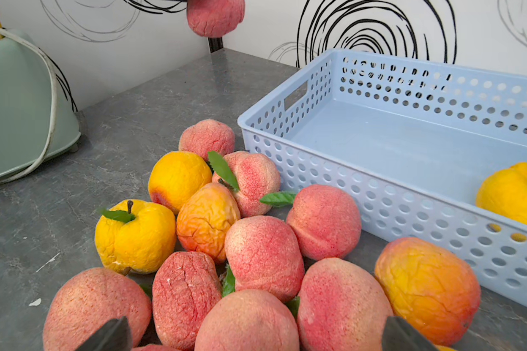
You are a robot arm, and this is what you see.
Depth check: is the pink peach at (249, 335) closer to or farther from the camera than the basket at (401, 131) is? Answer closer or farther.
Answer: Closer.
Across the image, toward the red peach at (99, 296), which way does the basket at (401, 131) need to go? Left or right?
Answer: Left.
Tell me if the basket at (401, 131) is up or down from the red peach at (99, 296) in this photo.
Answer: Up.
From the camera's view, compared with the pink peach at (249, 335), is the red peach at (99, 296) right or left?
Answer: Left.
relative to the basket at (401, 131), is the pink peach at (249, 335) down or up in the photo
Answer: Down.
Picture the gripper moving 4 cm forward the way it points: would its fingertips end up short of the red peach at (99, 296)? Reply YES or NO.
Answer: YES.
